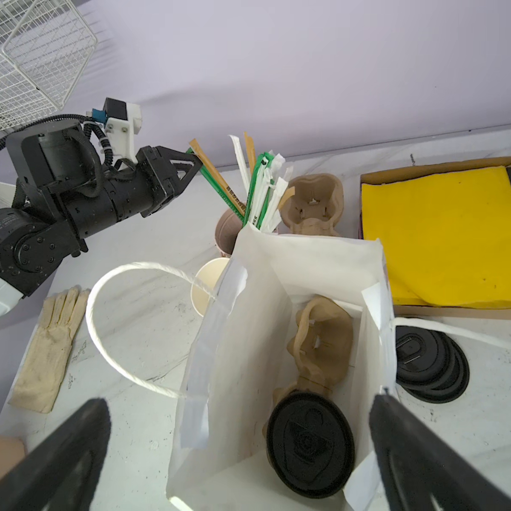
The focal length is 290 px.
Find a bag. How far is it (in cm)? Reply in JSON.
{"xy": [274, 265], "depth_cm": 33.7}
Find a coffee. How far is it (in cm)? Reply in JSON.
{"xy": [310, 442], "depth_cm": 29.0}
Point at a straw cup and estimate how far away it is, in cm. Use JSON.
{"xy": [228, 230], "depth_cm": 48.8}
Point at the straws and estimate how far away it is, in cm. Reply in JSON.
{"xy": [259, 185], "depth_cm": 38.0}
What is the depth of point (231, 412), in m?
0.312
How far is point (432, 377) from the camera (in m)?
0.356
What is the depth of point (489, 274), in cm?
37.5
